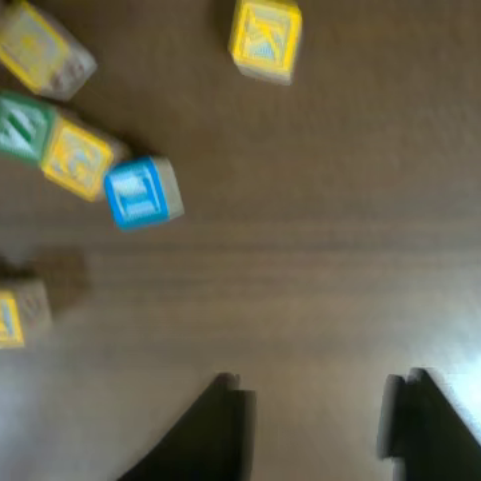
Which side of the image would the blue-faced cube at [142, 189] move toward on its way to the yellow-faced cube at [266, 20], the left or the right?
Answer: right
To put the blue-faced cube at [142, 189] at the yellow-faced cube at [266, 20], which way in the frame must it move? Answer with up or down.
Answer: up
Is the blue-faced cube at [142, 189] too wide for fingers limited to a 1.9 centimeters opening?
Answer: yep
